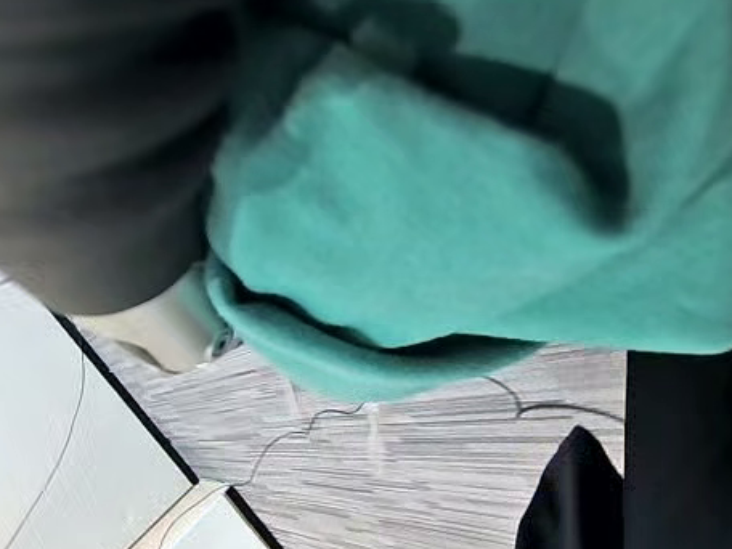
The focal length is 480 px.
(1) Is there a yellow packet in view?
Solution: no
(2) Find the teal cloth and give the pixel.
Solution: 482,174
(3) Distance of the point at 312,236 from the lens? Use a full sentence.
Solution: Looking through the camera, the point at 312,236 is about 0.09 m away.
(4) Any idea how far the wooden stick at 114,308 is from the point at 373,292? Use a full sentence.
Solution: I can't answer that: there isn't a wooden stick in the photo.
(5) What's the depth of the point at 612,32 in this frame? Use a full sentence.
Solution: From the lens, the point at 612,32 is about 0.08 m away.
